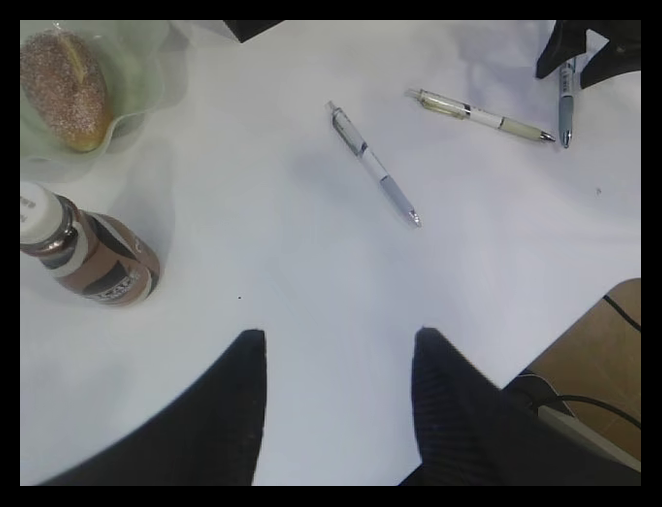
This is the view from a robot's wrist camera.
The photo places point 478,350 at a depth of 41 cm.
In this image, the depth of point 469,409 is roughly 8 cm.
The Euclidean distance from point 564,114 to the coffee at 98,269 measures 44 cm.
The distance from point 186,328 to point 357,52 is 31 cm.
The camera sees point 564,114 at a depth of 47 cm.
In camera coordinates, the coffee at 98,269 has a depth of 31 cm.
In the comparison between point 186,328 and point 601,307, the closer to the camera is point 186,328.
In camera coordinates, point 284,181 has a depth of 44 cm.
